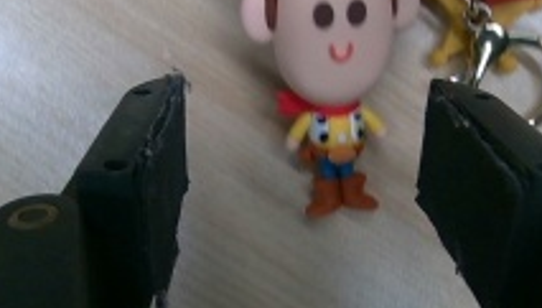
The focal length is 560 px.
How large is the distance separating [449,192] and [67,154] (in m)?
0.085

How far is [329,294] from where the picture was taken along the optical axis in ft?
0.453

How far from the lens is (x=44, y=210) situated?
0.230 feet

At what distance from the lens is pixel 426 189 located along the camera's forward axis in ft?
0.336

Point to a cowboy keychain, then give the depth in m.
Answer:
[334, 36], 0.105 m

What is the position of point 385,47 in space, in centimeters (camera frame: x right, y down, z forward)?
(2.3, -2.2, 11.0)

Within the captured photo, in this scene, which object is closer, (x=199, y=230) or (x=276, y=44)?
(x=276, y=44)

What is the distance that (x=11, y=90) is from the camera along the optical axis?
12.6 centimetres

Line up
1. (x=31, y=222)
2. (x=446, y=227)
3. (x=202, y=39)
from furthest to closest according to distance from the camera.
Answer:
(x=202, y=39) > (x=446, y=227) > (x=31, y=222)

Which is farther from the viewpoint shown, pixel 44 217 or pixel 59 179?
pixel 59 179

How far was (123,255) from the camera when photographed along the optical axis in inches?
2.97

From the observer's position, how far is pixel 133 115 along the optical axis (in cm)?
8.6

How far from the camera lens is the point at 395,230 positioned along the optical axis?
0.136m

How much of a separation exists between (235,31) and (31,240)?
7.5 cm

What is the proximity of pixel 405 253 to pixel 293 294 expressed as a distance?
0.029 m

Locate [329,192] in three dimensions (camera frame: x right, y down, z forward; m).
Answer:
(0.013, 0.008, 0.126)

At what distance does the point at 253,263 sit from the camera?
0.446ft

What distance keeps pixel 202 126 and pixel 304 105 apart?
26 mm
